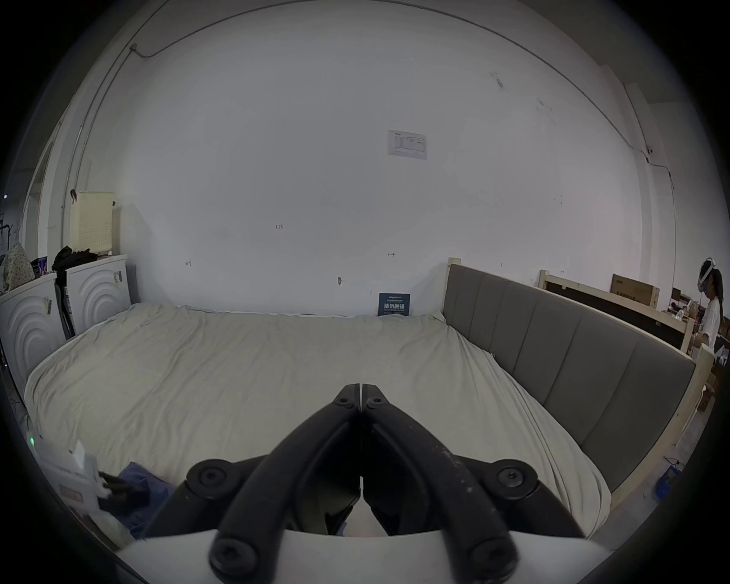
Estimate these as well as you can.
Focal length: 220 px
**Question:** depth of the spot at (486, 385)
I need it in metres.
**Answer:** The distance between the lens and the spot at (486, 385) is 0.516 metres.

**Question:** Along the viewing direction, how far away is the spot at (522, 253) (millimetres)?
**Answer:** The spot at (522, 253) has a depth from the camera of 1205 millimetres.

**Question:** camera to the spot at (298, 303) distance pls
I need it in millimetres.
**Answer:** The estimated depth of the spot at (298, 303) from the camera is 1170 millimetres.

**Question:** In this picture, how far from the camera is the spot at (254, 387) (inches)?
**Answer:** Looking through the camera, the spot at (254, 387) is about 19.8 inches away.

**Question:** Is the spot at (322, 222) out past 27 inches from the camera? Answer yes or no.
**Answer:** Yes

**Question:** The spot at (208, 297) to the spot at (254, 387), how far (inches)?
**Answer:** Measured in 3D, the distance from the spot at (208, 297) to the spot at (254, 387) is 36.6 inches.

